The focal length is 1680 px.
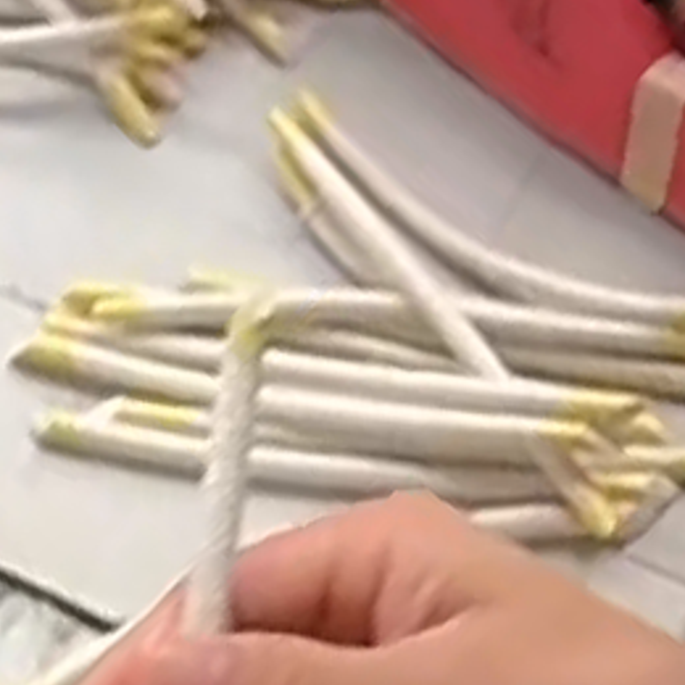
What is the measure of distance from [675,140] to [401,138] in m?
0.11

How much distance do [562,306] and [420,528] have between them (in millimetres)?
164

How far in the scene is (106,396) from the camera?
1.671 feet

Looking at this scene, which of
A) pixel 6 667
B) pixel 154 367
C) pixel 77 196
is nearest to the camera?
pixel 6 667

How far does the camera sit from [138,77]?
0.59 metres

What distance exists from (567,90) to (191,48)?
0.473 feet

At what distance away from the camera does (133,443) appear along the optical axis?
501 millimetres

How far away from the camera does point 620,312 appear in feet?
1.65

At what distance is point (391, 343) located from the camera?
0.51m

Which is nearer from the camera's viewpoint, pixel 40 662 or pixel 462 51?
pixel 40 662

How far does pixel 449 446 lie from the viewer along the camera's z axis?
1.579ft

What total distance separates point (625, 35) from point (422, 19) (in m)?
0.10

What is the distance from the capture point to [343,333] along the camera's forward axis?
512 mm

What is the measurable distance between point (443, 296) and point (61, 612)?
0.469ft

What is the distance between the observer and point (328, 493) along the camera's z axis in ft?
1.60

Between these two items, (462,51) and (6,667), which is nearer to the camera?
(6,667)

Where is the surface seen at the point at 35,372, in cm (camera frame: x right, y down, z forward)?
(-9.4, 0.9, 52.0)

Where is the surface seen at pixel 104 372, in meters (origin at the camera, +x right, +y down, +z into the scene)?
(-0.071, 0.009, 0.511)

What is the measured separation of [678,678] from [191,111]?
0.31m

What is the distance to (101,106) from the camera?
58.8 centimetres

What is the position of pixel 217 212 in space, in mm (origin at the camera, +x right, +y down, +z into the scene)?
(-42, -43, 558)

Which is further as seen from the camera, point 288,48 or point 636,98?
point 288,48

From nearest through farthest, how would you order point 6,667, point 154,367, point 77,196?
point 6,667 → point 154,367 → point 77,196
